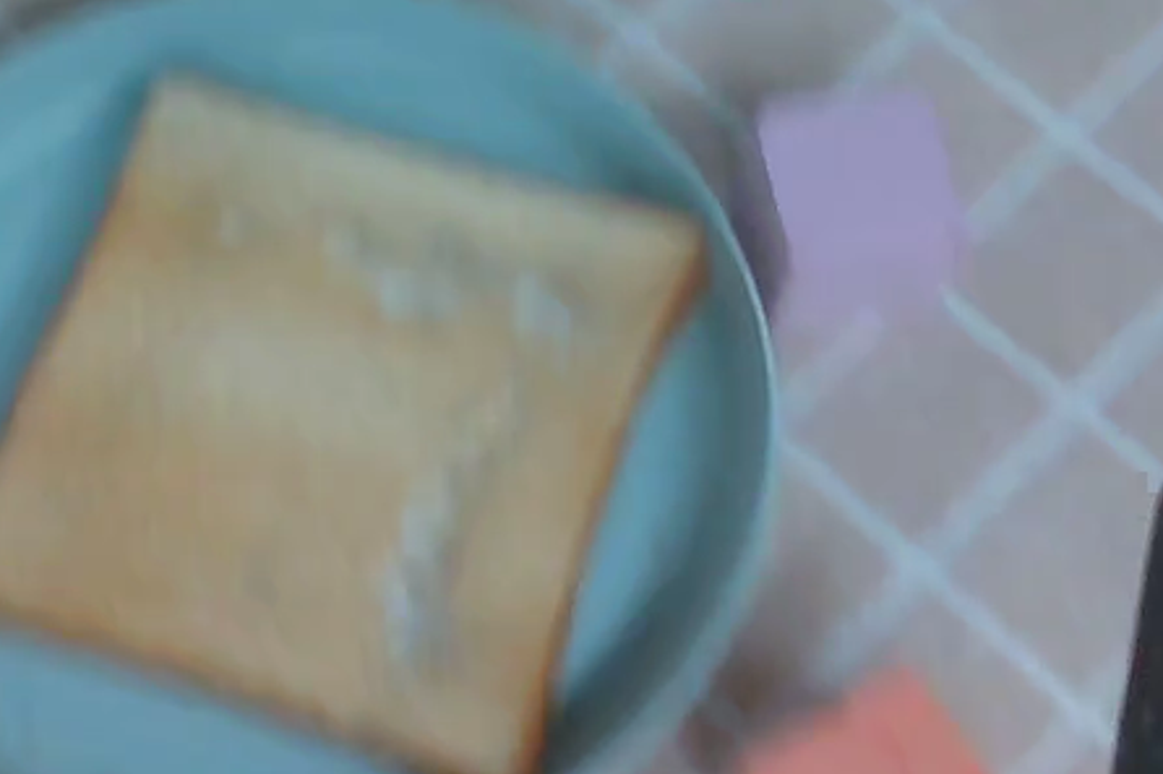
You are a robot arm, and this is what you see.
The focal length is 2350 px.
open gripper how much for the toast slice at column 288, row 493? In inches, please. 4.2 inches
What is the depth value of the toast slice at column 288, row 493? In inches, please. 16.9 inches
